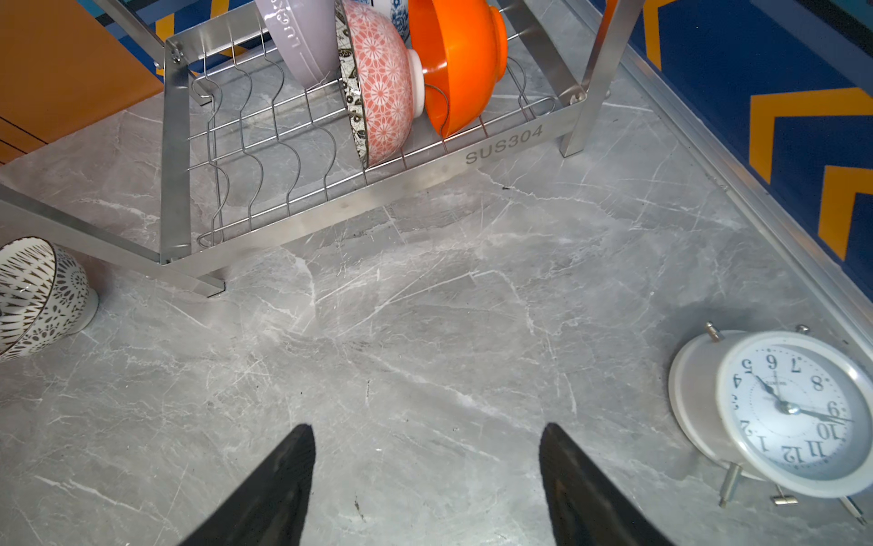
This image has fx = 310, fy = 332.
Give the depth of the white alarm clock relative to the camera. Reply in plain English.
The range from the camera to the white alarm clock is 6.9 inches.

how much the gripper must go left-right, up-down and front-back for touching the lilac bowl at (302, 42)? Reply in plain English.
The fingertips will meet the lilac bowl after a gripper-frame move of 4.5 inches left, 5.2 inches up and 10.5 inches forward.

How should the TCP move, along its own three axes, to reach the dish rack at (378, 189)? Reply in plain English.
Along the gripper's own axes, the dish rack is offset from the fingertips by 1.6 inches left, 1.2 inches up and 7.2 inches forward.

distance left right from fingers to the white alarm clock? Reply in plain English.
To line the gripper up with the white alarm clock, it needs to move 8.1 inches right.

